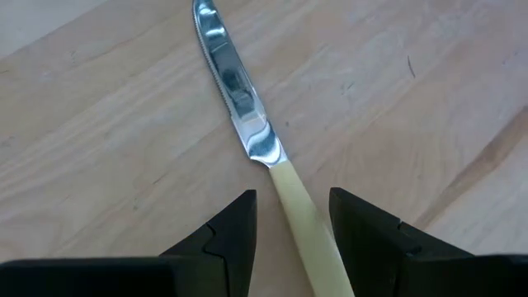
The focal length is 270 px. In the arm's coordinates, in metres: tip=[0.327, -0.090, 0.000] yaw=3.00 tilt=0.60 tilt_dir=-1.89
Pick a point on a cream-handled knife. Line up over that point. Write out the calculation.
Cream-handled knife: pixel (247, 135)
Going straight down, the gripper lands at: (284, 200)
Error right in the picture ≈ -0.017 m
Error up in the picture ≈ 0.030 m
Picture right, in the arm's axes = (cos(yaw), sin(yaw)) = (cos(3.00), sin(3.00)) = (-0.990, 0.141)
Picture up, in the arm's axes = (-sin(yaw), cos(yaw)) = (-0.141, -0.990)
Move = error right · picture right + error up · picture up = -0.017 · (-0.990, 0.141) + 0.030 · (-0.141, -0.990) = (0.013, -0.032) m
New position = tip + move = (0.327, -0.090) + (0.013, -0.032) = (0.340, -0.122) m
Distance to move = √(0.013² + (-0.032)²) = 0.035 m
Lined up already (within 0.02 m)? 0.035 ≥ 0.02, so no
